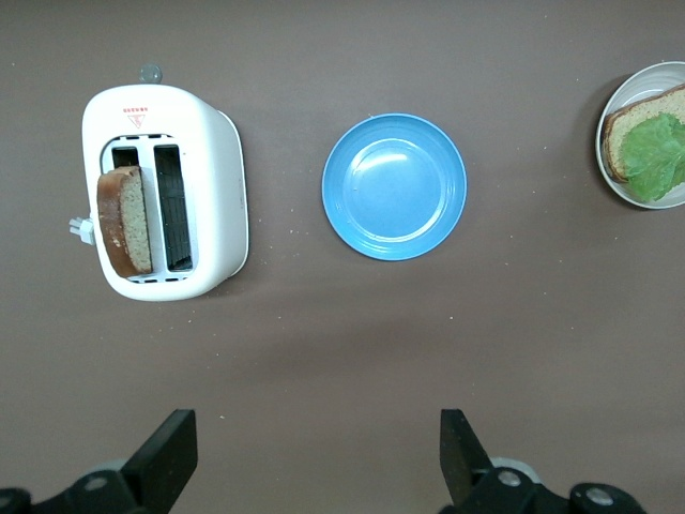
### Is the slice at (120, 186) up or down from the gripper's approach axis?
In the gripper frame, pointing straight at the slice at (120, 186) requires the gripper to move up.

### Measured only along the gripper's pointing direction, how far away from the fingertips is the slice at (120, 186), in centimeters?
Along where the gripper points, the separation between its tips and the slice at (120, 186) is 21.7 cm.

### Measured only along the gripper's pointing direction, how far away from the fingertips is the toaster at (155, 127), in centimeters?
Along where the gripper points, the separation between its tips and the toaster at (155, 127) is 26.1 cm.

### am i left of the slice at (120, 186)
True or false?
False

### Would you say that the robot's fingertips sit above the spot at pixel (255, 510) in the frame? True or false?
True.

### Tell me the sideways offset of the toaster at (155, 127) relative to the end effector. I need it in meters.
The off-center distance of the toaster at (155, 127) from the gripper centerline is 0.179 m left.

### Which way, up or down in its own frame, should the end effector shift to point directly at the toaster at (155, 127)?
For pointing at the toaster at (155, 127), the required vertical shift in the end effector's frame is up.

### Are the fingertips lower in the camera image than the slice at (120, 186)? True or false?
True.

